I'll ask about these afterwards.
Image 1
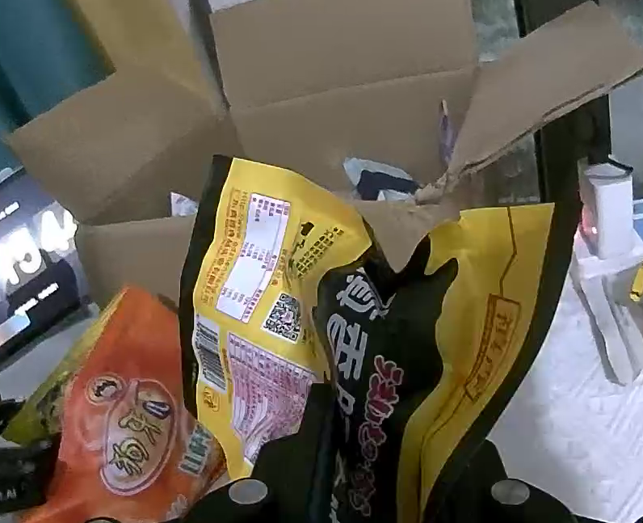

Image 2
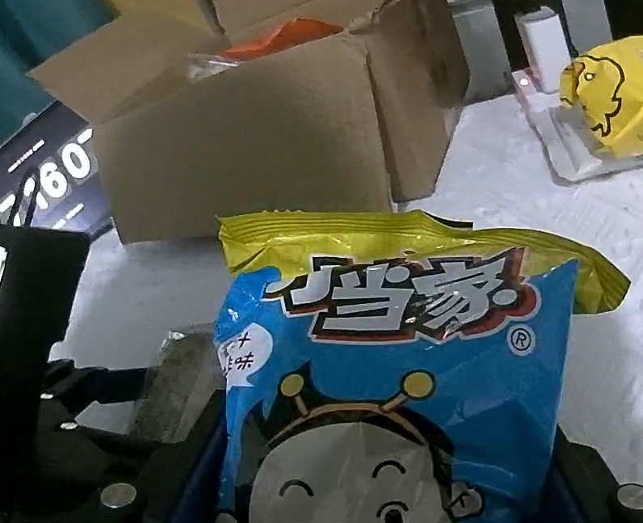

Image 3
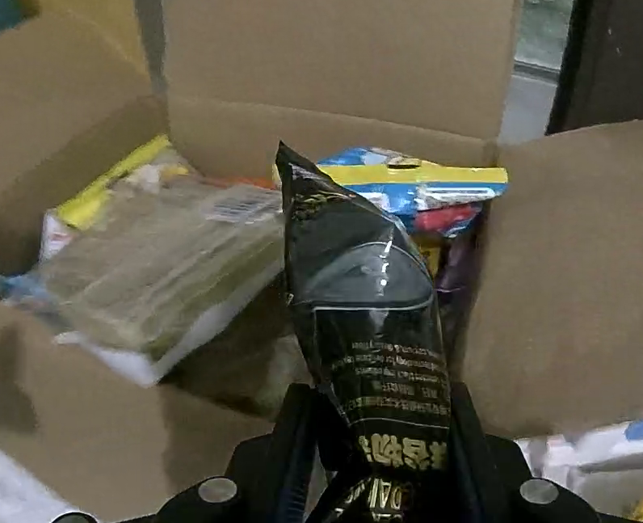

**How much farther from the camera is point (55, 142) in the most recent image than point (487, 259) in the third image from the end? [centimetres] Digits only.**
21.4

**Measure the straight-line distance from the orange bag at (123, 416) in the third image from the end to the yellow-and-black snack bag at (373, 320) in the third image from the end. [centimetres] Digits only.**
20.2

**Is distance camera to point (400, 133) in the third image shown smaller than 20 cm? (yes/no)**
No

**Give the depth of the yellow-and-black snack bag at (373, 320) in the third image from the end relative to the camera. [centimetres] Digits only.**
10.0

